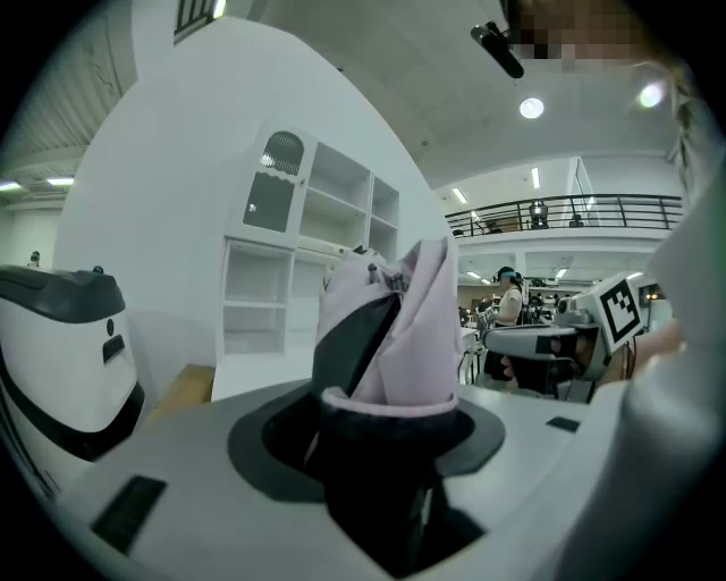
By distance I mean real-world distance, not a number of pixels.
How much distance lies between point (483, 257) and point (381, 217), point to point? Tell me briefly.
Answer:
Approximately 369.7 centimetres.
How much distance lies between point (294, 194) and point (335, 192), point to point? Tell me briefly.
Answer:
Approximately 47.6 centimetres.
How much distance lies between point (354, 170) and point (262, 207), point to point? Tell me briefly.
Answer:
Approximately 64.8 centimetres.
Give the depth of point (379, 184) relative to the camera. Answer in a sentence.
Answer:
It's about 103.4 centimetres away.
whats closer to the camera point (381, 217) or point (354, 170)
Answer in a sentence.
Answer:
Point (354, 170) is in front.
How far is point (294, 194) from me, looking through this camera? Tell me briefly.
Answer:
Roughly 66.2 centimetres from the viewpoint.
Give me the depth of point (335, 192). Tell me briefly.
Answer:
105.2 centimetres or so.
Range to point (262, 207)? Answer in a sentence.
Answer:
I'd say 58.5 centimetres.
